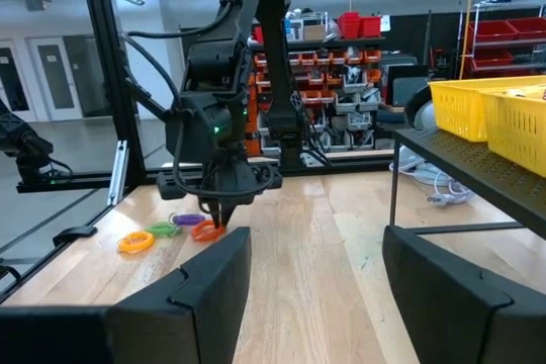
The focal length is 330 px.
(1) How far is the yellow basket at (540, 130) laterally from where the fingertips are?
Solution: Probably 17.1 cm right.
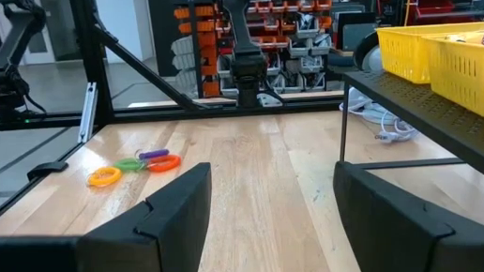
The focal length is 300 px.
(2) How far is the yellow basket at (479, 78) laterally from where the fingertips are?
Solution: Probably 17.2 cm right.
